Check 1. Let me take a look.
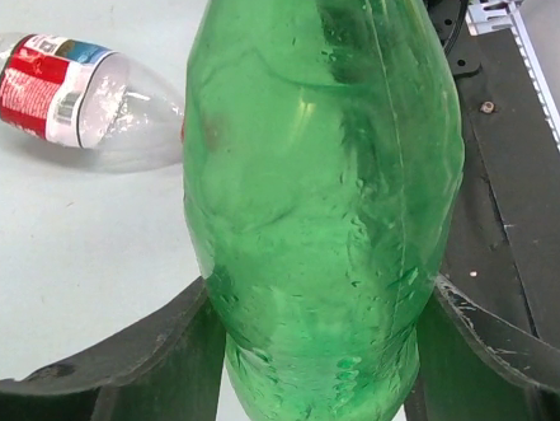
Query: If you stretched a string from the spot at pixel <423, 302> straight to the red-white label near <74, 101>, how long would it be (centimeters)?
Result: 31.2 cm
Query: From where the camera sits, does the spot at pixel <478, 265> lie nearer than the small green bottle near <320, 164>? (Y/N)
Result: N
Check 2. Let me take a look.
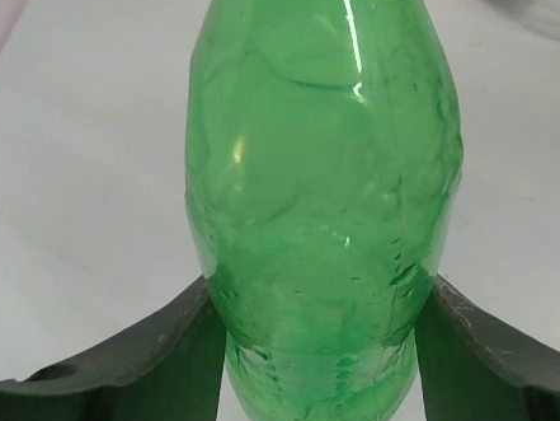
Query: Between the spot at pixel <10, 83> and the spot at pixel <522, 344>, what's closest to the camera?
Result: the spot at pixel <522, 344>
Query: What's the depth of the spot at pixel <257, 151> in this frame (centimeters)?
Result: 8.2 cm
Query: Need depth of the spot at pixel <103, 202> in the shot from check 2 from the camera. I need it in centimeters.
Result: 45.8 cm
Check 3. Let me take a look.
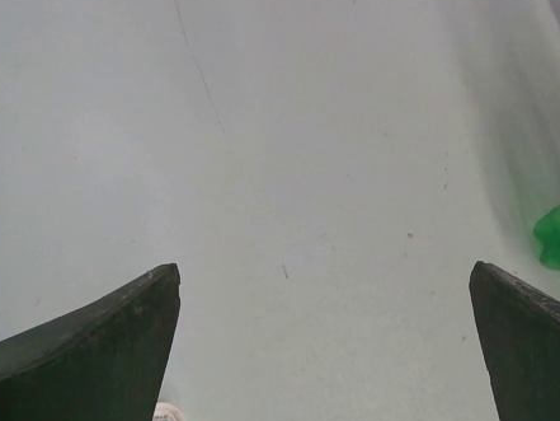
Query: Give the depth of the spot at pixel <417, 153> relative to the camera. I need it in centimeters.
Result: 40.1 cm
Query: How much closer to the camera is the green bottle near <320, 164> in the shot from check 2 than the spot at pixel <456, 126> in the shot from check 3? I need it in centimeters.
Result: 34.0 cm
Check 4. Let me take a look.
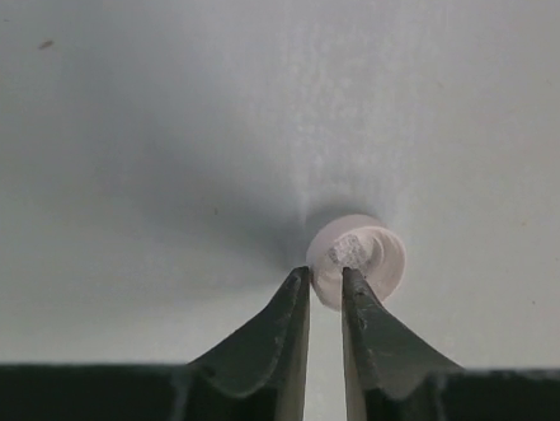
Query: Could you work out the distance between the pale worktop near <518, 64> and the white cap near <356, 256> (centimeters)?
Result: 7.6 cm
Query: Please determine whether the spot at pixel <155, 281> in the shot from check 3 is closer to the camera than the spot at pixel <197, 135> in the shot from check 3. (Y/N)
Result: Y
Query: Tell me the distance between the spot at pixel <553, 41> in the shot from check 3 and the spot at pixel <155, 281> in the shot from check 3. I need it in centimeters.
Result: 51.4 cm
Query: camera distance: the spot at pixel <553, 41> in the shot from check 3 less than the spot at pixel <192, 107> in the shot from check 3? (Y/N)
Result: N
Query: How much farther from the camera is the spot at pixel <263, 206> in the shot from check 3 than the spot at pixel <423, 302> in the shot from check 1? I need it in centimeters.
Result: 23.5 cm
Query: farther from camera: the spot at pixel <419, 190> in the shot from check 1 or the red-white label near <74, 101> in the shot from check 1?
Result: the red-white label near <74, 101> in the shot from check 1
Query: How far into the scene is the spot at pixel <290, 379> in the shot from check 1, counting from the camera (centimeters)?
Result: 12.3 cm
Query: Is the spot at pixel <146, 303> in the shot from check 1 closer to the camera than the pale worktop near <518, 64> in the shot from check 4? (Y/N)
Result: N
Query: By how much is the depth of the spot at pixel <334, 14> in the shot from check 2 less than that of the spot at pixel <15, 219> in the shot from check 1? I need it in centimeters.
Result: 30.6 cm
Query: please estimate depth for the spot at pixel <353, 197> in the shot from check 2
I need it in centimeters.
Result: 8.4 cm
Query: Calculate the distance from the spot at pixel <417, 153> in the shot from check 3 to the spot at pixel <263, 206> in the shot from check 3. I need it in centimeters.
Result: 14.0 cm
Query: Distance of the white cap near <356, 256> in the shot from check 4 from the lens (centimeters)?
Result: 14.9 cm
